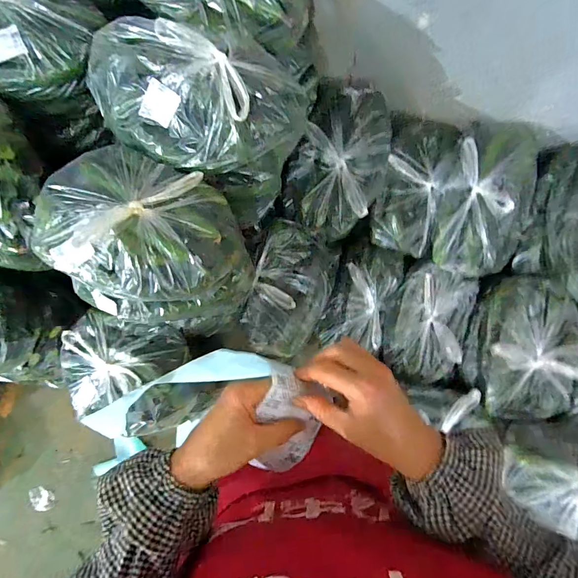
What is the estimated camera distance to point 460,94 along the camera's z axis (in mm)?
895

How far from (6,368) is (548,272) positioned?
128.7 centimetres

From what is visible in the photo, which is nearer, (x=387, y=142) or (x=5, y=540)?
(x=387, y=142)

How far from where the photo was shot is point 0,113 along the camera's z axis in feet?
2.159

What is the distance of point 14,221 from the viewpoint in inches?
27.73

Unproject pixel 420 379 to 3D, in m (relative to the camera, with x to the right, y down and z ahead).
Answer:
(0.357, 0.247, 0.977)

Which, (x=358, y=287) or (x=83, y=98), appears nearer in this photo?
(x=83, y=98)

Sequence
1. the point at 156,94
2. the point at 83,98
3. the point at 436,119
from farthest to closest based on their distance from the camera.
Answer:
the point at 436,119 → the point at 83,98 → the point at 156,94

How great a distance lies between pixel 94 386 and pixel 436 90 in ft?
3.626

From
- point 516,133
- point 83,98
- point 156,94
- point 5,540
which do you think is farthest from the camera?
point 5,540

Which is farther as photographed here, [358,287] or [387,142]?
[358,287]

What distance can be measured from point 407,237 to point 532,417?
53.8cm

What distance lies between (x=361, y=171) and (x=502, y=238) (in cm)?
38.5

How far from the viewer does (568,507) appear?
32.26 inches

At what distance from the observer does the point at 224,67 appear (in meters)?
0.577

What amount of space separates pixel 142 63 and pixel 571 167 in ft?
3.132

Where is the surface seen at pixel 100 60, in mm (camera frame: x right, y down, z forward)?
(-317, -384, 605)

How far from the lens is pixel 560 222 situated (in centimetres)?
86.2

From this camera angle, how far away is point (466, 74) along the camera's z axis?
33.62 inches

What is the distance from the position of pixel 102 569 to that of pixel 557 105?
3.715ft

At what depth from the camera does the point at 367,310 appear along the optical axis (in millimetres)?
1037

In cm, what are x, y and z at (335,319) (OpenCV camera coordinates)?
(13.7, 9.2, 107.2)

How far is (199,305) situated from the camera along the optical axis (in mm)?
731
